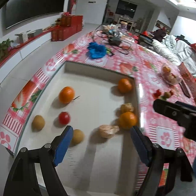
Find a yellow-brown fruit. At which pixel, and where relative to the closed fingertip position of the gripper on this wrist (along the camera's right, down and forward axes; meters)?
(77, 136), offset (-0.038, 0.019, 0.007)

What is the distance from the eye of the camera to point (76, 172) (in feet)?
0.379

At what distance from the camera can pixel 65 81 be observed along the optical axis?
0.767 feet

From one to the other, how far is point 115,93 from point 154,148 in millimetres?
183

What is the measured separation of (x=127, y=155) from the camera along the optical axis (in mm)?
147

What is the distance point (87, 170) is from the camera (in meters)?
0.122

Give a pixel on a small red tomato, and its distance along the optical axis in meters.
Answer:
[64,118], 0.155 meters

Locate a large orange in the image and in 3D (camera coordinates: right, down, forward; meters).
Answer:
[66,94], at (-0.061, -0.007, 0.173)

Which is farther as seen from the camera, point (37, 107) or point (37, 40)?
point (37, 40)

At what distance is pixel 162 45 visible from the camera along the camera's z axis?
1594mm

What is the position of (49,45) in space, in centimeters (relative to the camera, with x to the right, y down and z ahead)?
(-97.0, -105.4, 146.2)

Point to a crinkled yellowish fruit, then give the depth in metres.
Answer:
(127,107), 0.186 metres

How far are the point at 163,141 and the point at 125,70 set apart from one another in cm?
26.1

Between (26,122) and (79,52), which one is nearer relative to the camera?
(26,122)

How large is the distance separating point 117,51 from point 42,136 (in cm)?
44.7

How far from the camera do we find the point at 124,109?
188 mm

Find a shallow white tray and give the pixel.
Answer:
(98, 66)

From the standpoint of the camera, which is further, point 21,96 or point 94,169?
point 21,96

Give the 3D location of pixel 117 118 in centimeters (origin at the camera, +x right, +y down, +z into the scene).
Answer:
(4.2, 4.5, 19.3)

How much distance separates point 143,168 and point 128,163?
0.042m

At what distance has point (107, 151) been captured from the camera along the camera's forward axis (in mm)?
149

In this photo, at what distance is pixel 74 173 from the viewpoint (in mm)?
114

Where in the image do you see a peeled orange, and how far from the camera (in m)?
(108,130), 0.147 m
